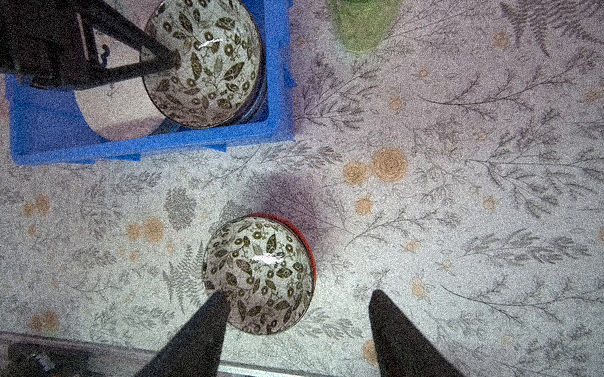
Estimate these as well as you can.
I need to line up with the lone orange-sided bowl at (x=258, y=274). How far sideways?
1.8in left

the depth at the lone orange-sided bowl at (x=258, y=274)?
10.1in

